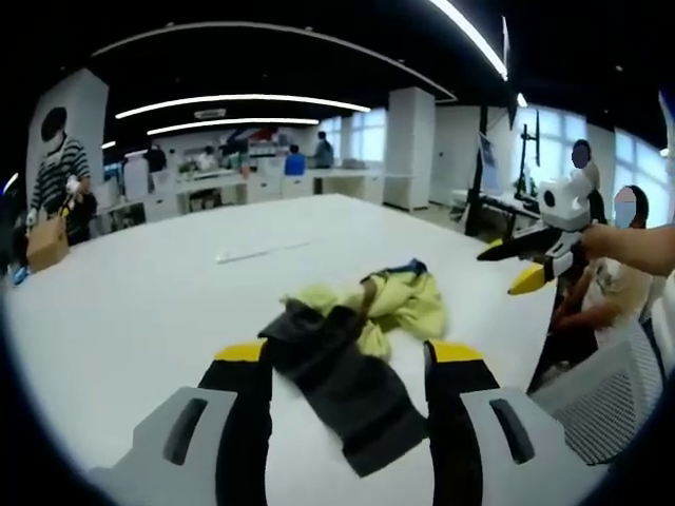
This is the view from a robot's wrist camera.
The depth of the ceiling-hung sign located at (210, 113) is 435 centimeters.
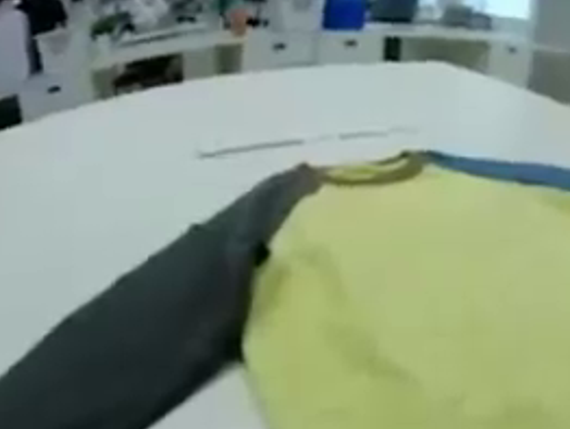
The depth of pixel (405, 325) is 25 centimeters.
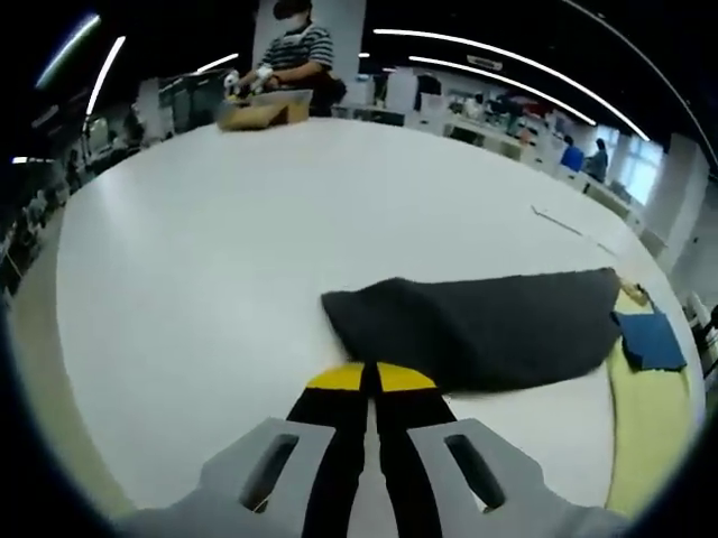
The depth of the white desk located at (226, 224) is 26 centimeters.
